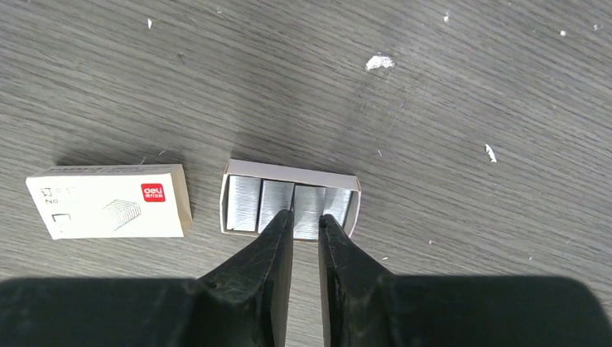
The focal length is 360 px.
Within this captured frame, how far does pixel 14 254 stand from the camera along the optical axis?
17.3cm

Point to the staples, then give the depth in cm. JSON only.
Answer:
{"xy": [243, 203], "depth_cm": 15.0}

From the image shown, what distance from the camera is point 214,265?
0.588ft

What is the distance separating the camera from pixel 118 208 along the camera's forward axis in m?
0.142

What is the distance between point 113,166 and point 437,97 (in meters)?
0.134

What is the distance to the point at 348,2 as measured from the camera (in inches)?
4.87

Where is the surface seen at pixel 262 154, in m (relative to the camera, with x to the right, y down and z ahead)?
(-0.018, -0.008, 0.151)

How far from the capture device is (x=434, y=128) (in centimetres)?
14.7

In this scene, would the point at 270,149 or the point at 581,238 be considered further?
the point at 581,238

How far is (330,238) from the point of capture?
10.9 centimetres

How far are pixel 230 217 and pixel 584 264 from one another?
18.5 centimetres

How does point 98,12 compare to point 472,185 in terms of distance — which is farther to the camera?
point 472,185

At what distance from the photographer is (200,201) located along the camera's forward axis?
161mm

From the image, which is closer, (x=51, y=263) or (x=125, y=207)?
(x=125, y=207)

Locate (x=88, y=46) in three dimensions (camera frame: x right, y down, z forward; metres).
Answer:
(-0.078, -0.045, 0.129)

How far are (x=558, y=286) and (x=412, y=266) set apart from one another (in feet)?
0.512

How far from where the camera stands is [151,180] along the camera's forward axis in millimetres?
137

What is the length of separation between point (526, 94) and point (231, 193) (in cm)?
12.5
